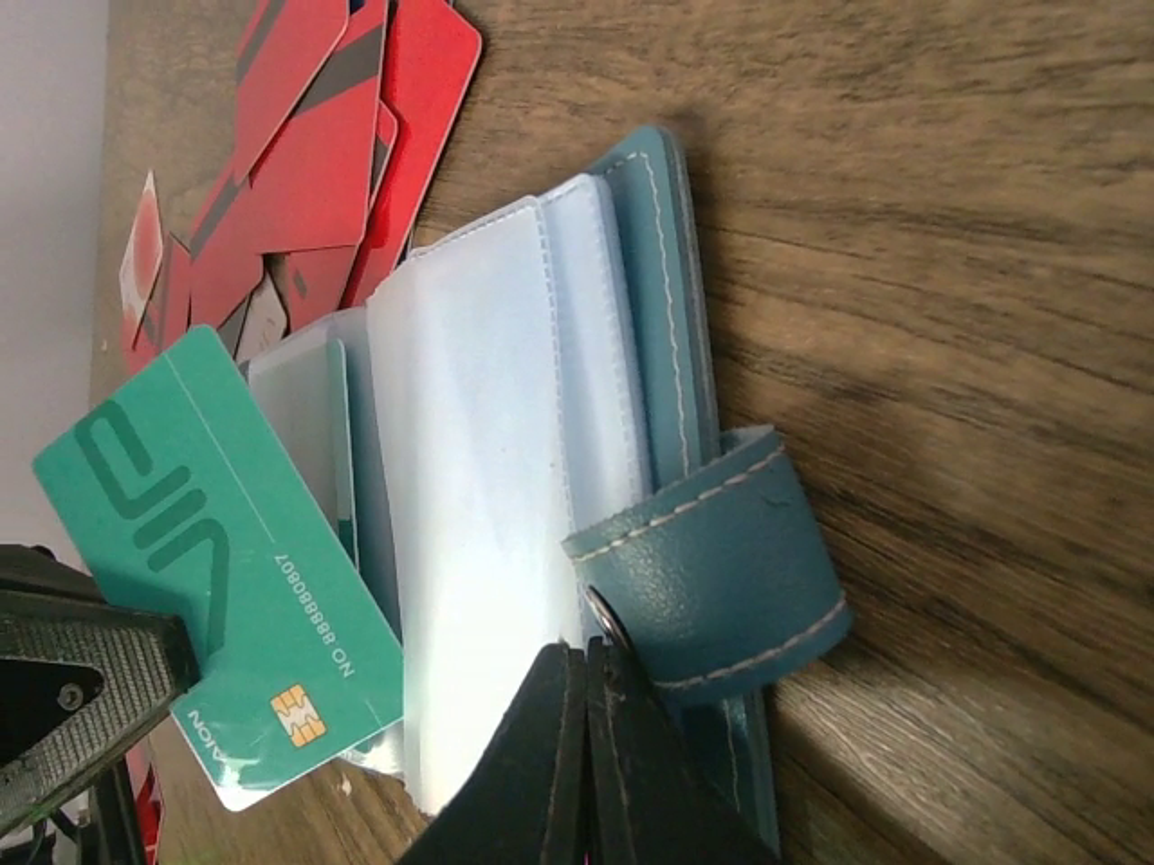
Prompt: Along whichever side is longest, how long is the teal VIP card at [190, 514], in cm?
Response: I'd put the teal VIP card at [190, 514] at 8.4 centimetres.

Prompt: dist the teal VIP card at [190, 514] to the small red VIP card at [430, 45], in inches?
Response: It's about 4.2 inches.

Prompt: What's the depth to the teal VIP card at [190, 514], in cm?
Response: 13.9 centimetres from the camera.

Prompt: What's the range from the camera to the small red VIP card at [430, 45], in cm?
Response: It's roughly 14.2 centimetres from the lens.

